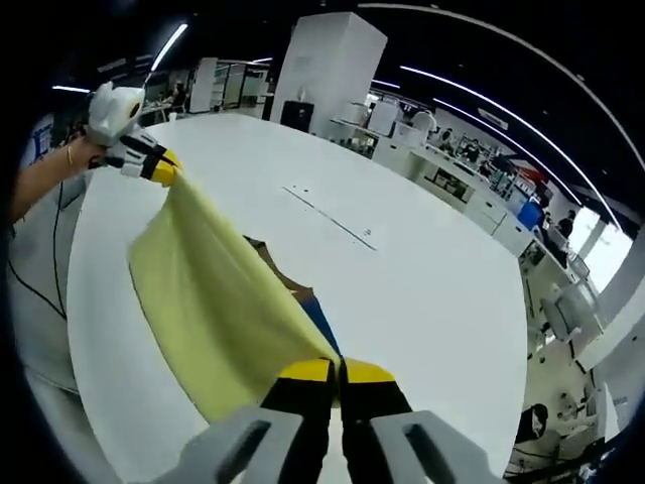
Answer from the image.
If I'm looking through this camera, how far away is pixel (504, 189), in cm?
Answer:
380.7 centimeters
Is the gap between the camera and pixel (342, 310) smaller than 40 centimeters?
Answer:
yes
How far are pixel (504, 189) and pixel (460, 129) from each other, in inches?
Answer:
90.8 inches
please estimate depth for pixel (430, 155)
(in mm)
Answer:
2154 millimeters
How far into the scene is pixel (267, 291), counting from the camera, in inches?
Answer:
5.7 inches
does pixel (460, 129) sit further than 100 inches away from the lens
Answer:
yes
